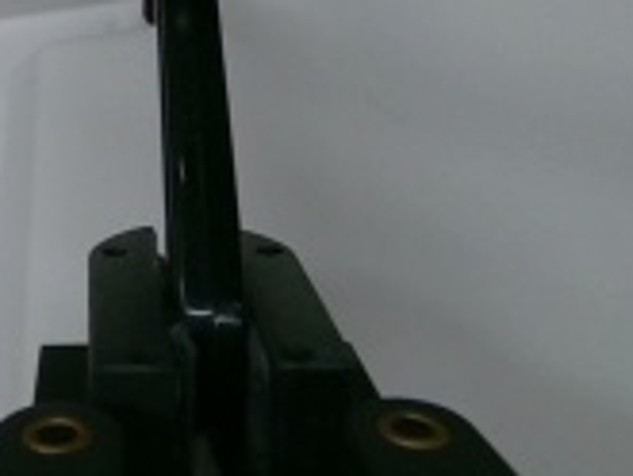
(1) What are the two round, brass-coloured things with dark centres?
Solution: They are metal rings set around holes in the black parts.
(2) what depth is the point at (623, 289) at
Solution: Its depth is about 15.8 cm.
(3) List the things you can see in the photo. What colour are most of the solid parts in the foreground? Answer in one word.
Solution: Black
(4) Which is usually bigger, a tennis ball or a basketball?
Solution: A basketball is usually bigger than a tennis ball.
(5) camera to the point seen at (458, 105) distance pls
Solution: The camera is 18.3 cm from the point seen at (458, 105).
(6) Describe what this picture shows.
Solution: A dark, blurry close-up shows black gripper-like parts with a glossy black bar rising between them, in front of a plain pale grey surface.
